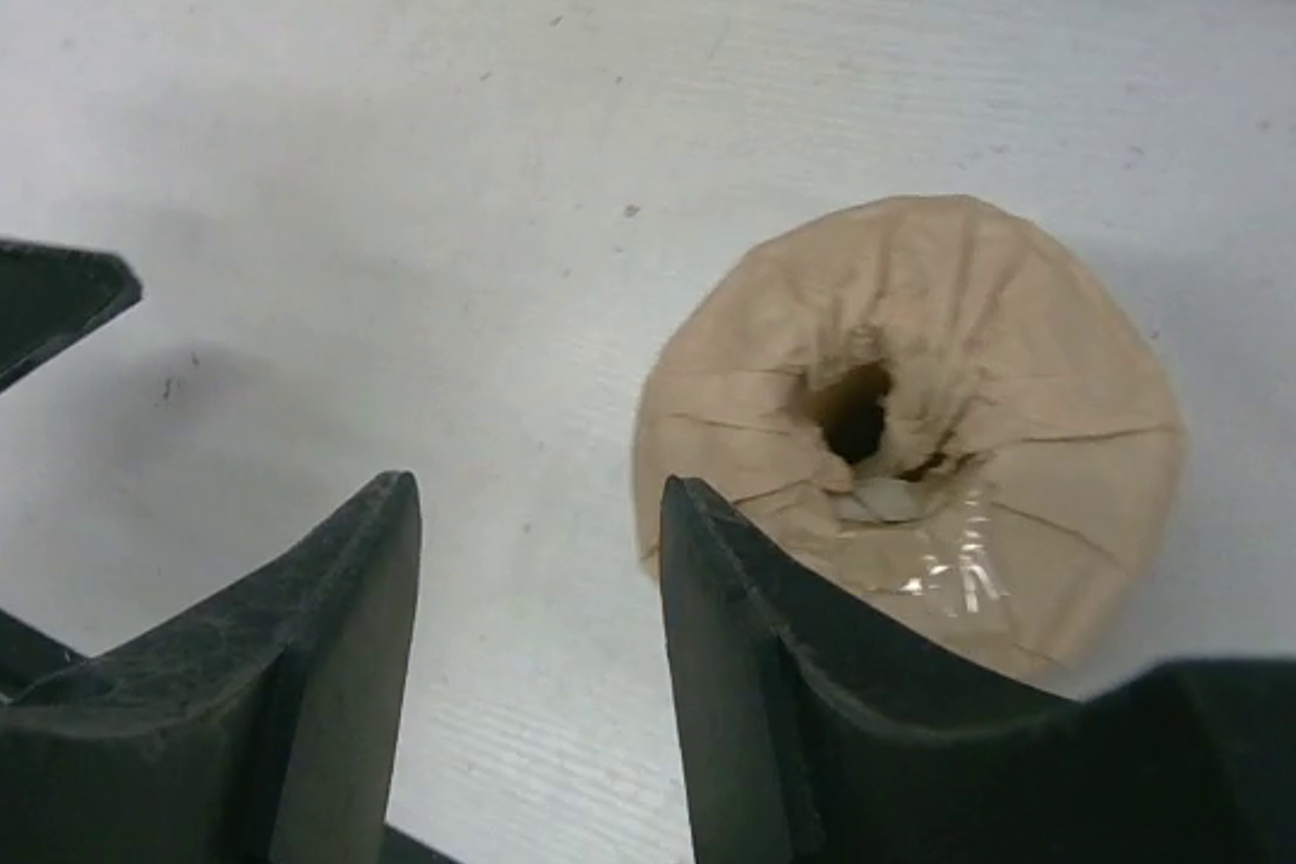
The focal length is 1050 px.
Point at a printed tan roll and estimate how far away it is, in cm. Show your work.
Position in the image: (906, 390)
Edges: (671, 343), (1175, 490)
Apparent size = √((1175 − 671)² + (490 − 343)²) = 525 px
True size ≈ 9.9 cm
Depth = focal length × true size ÷ apparent size = 1050 × 9.9 ÷ 525 = 19.8 cm
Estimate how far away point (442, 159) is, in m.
0.396
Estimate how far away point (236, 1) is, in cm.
45.5
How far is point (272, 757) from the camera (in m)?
0.069
